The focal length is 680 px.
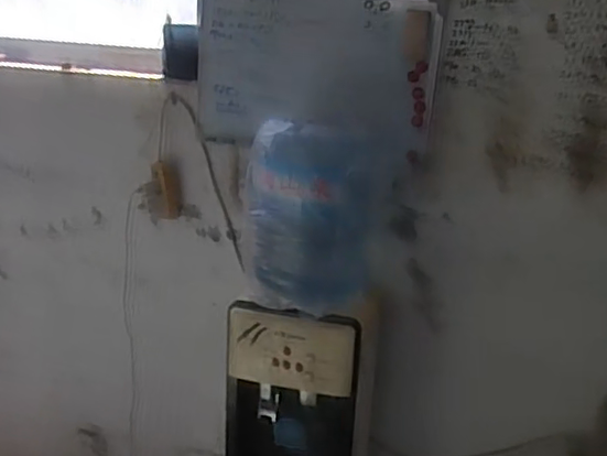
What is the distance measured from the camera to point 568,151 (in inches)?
61.06

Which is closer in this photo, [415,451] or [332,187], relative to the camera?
[332,187]

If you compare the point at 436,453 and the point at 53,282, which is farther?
the point at 53,282

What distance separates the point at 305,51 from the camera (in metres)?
1.695

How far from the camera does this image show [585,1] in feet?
4.937

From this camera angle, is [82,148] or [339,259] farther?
[82,148]

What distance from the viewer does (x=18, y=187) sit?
205.9cm

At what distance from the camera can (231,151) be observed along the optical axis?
181.6cm

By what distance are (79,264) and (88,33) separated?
702 millimetres

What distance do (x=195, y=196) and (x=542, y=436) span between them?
1.102 meters

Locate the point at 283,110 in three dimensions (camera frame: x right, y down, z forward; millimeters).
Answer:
(-50, -298, 1731)

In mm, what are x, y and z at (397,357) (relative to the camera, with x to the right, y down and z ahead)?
(248, 343, 1791)

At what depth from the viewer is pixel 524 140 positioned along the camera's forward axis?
1.579m

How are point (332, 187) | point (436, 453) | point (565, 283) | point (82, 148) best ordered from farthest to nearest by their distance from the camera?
point (82, 148)
point (436, 453)
point (565, 283)
point (332, 187)

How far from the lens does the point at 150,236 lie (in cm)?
188.8

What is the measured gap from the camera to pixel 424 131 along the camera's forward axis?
1.644 meters

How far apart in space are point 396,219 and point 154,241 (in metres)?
0.672

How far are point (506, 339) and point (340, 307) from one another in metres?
0.483

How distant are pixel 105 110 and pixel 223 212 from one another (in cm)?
45.1

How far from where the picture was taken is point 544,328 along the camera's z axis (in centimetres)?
164.4

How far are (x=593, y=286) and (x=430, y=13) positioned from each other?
74.9 cm

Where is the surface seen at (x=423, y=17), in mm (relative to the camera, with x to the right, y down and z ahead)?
(283, -496, 1595)

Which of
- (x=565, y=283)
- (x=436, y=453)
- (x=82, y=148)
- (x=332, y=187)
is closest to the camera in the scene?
(x=332, y=187)
